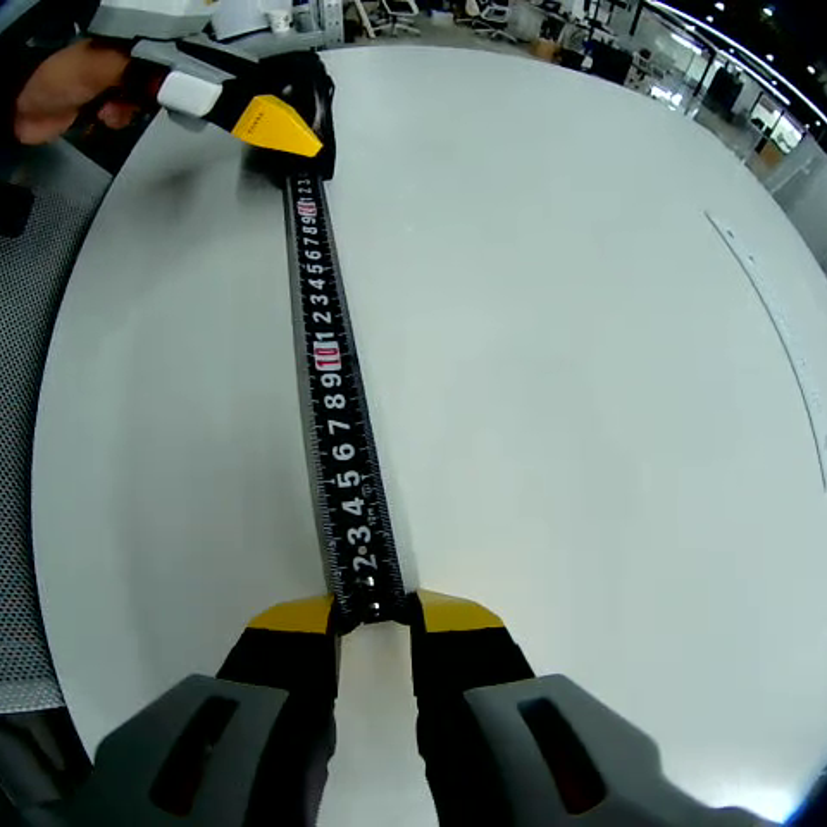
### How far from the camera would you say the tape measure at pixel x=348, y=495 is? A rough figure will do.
Maybe 12 centimeters.

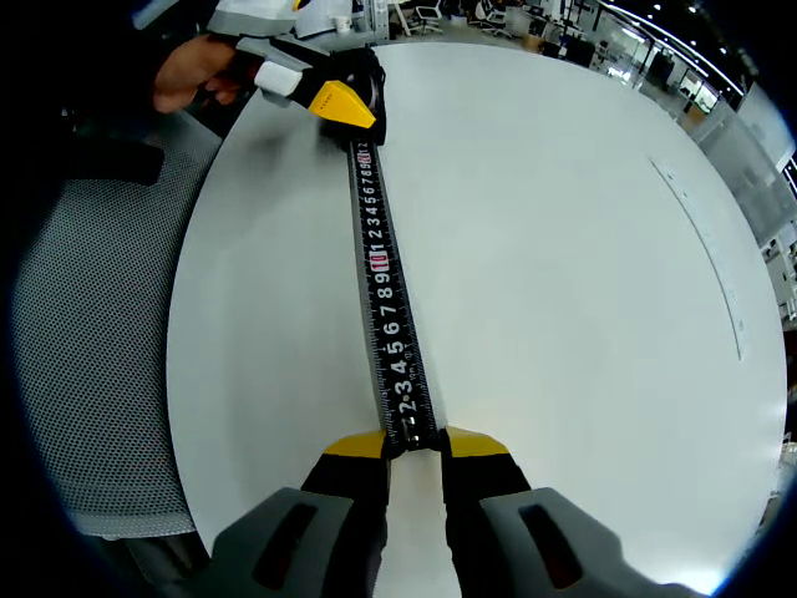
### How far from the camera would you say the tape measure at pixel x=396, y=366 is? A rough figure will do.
Maybe 12 centimeters.

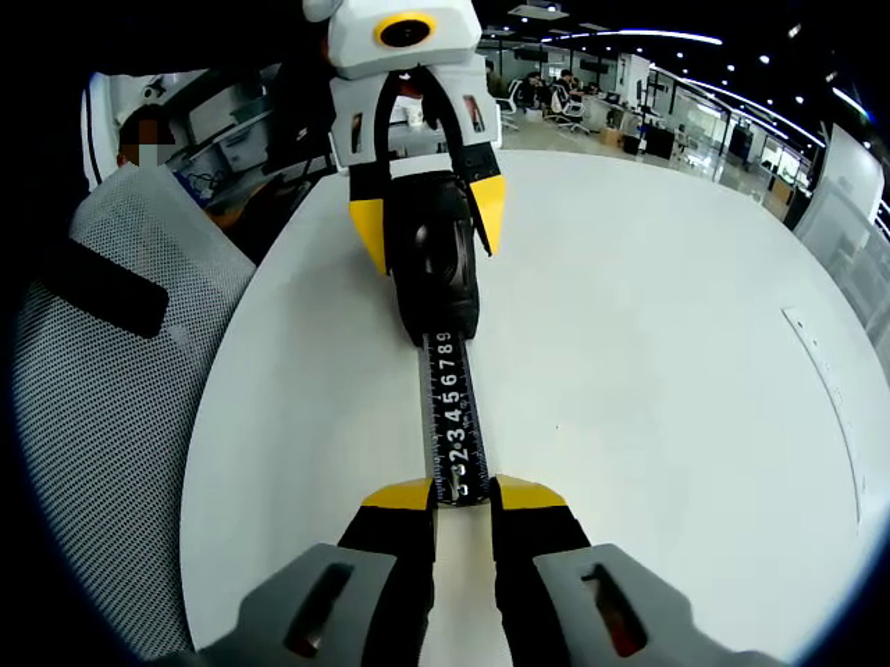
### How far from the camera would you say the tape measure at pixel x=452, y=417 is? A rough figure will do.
Maybe 13 centimeters.

